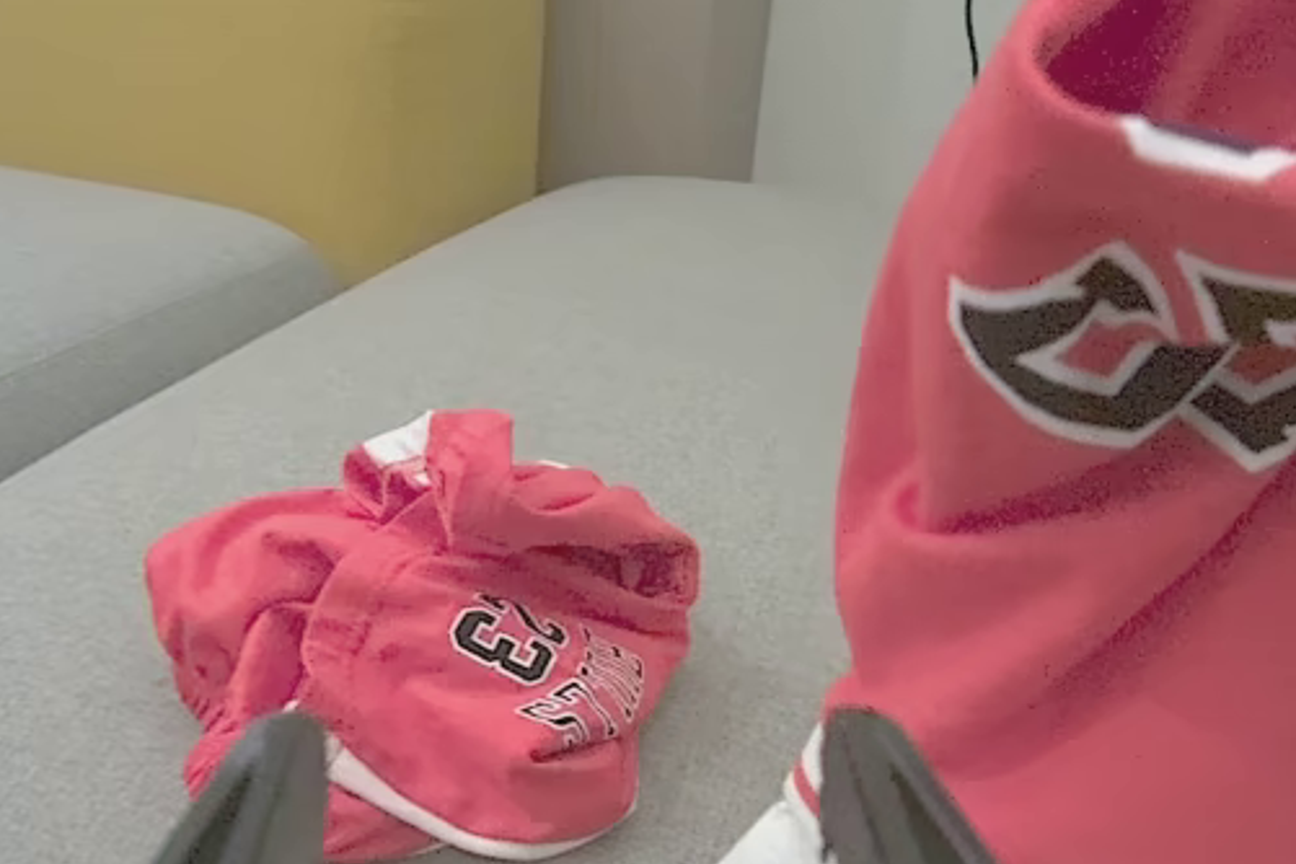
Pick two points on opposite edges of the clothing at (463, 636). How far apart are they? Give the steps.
True size ~ 17.5 cm
Edge pixels: (159, 636), (689, 636)
Apparent size = 689 - 159 = 530 px
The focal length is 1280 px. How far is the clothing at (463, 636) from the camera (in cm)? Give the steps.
Depth = focal length * true size / apparent size = 1280 * 17.5 / 530 = 42.3 cm
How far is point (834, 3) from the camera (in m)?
1.351
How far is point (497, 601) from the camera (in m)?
0.396
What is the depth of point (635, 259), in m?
0.974
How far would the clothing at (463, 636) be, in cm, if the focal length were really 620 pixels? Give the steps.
Depth = focal length * true size / apparent size = 620 * 17.5 / 530 = 20.5 cm
